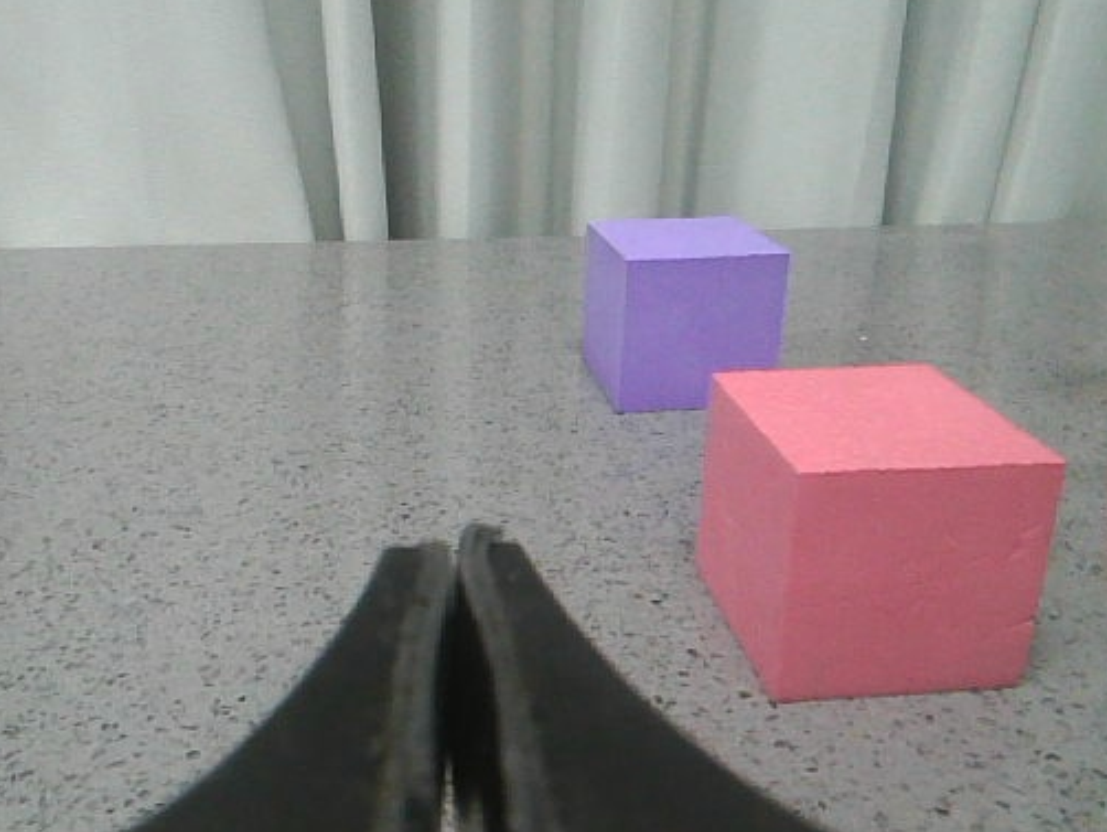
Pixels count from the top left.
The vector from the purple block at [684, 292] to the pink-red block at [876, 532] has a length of seventeen centimetres.
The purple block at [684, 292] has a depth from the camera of thirty-nine centimetres.
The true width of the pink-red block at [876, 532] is nine centimetres.
